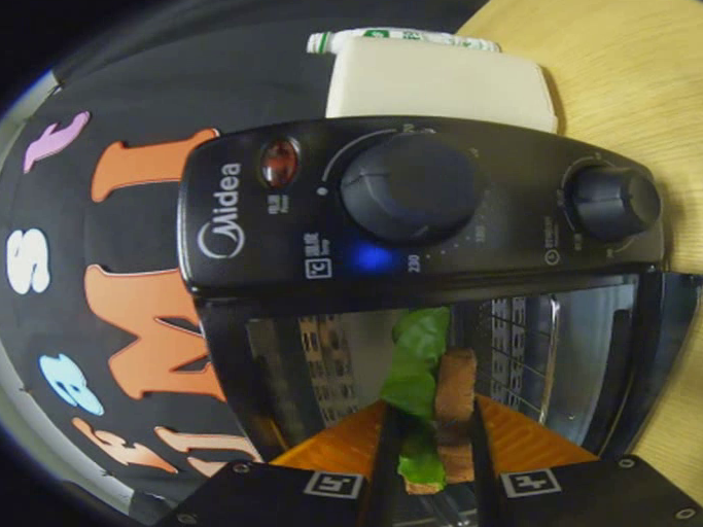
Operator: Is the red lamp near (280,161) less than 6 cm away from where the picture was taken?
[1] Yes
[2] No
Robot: 2
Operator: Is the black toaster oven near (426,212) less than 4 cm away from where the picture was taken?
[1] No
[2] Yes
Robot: 1
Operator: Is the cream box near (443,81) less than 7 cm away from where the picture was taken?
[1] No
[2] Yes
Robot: 1
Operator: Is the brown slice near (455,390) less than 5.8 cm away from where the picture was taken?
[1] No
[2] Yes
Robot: 1
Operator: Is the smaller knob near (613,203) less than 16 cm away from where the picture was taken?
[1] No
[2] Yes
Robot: 2
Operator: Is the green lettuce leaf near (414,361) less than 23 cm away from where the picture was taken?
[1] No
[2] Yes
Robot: 2
